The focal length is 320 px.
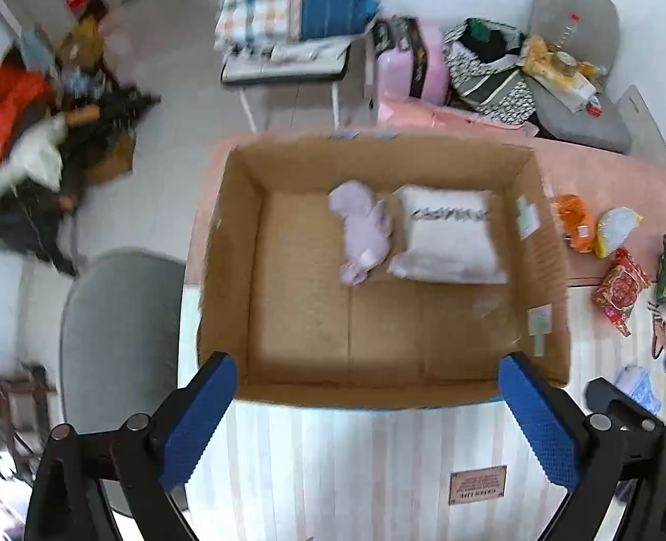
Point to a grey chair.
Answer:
[114, 323]

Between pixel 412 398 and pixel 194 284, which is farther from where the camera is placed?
pixel 194 284

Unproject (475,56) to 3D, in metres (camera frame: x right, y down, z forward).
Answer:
(0.449, -0.702, 0.796)

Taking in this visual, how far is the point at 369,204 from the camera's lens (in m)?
0.35

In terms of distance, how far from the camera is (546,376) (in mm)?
254

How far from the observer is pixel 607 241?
1.051 feet

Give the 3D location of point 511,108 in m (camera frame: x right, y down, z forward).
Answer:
(0.557, -0.517, 0.803)

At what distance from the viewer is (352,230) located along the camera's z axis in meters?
0.35

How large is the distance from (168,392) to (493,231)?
0.50 metres

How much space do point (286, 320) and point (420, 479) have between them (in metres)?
0.25

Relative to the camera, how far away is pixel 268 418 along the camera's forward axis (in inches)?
13.76

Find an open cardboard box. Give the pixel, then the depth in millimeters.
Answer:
(240,271), 349 millimeters

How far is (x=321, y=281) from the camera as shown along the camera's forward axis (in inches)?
14.86

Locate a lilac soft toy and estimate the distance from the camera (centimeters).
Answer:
(362, 232), 34.6 centimeters

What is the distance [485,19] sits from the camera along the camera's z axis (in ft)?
2.53

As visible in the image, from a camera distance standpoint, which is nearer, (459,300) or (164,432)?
(164,432)

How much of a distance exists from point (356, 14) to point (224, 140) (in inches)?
26.22

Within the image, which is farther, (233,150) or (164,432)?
(233,150)

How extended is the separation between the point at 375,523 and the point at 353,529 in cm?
2.9

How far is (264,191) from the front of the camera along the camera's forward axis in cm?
40.4
